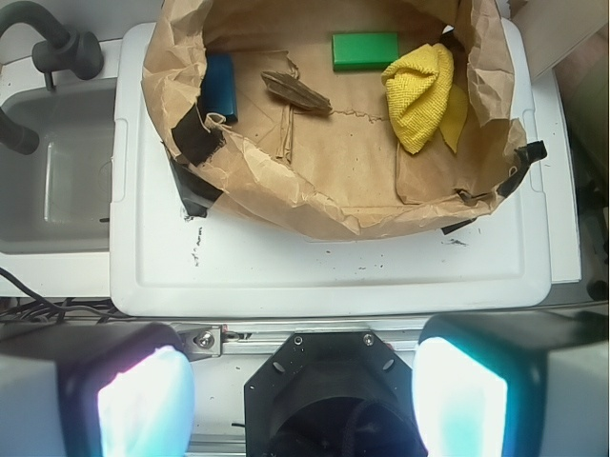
**Question:** What's the depth to point (369, 135) in centimetres? Leave out the unit.
**Answer:** 29.1

**Question:** Which is at a greater distance from the camera, point (261, 372) or point (152, 83)?
**Answer:** point (261, 372)

**Question:** Looking at this photo, what's the depth of point (534, 126) in centimetres? Leave out the unit.
**Answer:** 28.8

**Question:** Depth reading at point (275, 367) in centimetres? Leave out the unit.
**Answer:** 26.6

**Question:** Give me the depth of point (582, 164). Measure in centimetres. Leave out the unit.
**Answer:** 28.9

**Question:** Is point (138, 315) out past 50 cm from the camera?
**Answer:** no

**Question:** How long would a straight line from point (582, 164) to point (261, 372) be in centimetres? Leave out the unit.
**Answer:** 37.3

